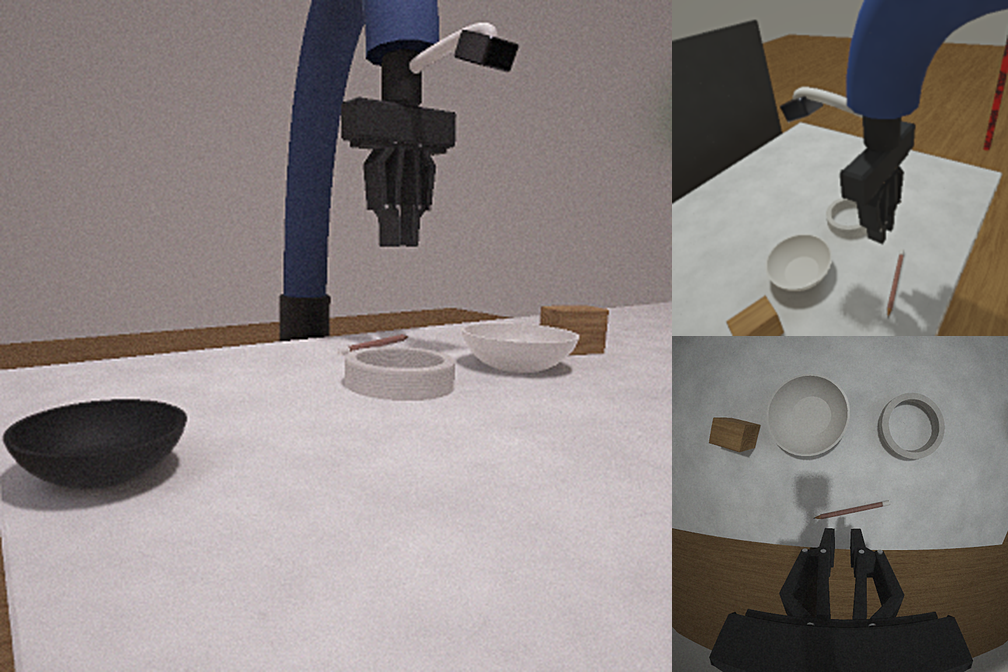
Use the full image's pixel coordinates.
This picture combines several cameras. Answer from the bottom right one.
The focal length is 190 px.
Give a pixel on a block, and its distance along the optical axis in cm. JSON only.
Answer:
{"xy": [734, 434], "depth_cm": 21.0}

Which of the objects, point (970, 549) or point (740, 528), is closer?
point (740, 528)

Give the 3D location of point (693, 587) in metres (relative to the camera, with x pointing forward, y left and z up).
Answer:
(1.612, 1.807, -1.013)

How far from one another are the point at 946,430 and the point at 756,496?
13.13 inches

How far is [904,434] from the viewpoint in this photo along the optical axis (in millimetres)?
251

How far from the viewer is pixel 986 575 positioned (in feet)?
4.437

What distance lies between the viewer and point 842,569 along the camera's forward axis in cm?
131.2

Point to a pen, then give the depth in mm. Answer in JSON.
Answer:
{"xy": [853, 510], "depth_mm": 293}

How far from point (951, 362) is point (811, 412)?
241mm

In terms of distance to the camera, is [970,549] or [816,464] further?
[970,549]

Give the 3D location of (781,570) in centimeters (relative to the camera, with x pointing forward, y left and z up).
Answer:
(134.9, 46.6, -52.2)

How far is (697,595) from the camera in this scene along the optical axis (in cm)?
167.6

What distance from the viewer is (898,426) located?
24.7cm

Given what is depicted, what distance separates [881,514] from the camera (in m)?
0.303

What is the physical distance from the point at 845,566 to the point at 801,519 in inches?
42.66

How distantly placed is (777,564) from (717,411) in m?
1.282

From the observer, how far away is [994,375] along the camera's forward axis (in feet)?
0.622

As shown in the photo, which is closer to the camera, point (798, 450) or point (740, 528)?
point (798, 450)

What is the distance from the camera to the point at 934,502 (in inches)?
11.44
